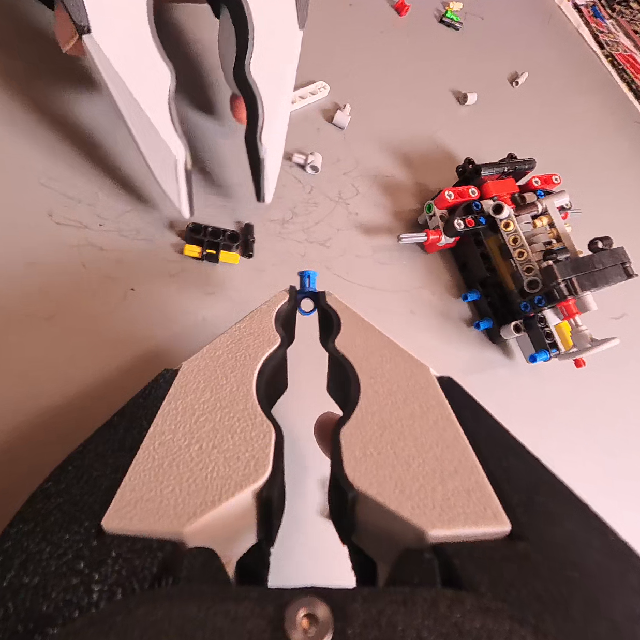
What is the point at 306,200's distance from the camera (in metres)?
0.21

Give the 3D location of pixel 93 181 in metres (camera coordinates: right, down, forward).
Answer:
(-0.098, -0.059, 0.179)

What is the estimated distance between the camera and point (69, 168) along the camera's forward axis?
17.7 centimetres

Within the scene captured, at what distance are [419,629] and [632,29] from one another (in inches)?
21.34

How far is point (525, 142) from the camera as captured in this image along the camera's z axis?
28.9cm

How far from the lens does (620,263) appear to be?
0.20m

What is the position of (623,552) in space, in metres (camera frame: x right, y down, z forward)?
(0.146, 0.113, 0.200)

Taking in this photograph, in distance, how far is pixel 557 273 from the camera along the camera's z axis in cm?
18.2

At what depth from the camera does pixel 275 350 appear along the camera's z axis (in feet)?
0.33

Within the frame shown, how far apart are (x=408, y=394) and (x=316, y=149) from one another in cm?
17.5

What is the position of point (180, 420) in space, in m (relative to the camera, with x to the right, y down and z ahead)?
(-0.028, 0.020, 0.081)

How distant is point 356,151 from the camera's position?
9.28 inches

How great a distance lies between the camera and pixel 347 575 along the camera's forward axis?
0.16m

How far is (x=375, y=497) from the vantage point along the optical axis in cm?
6.8
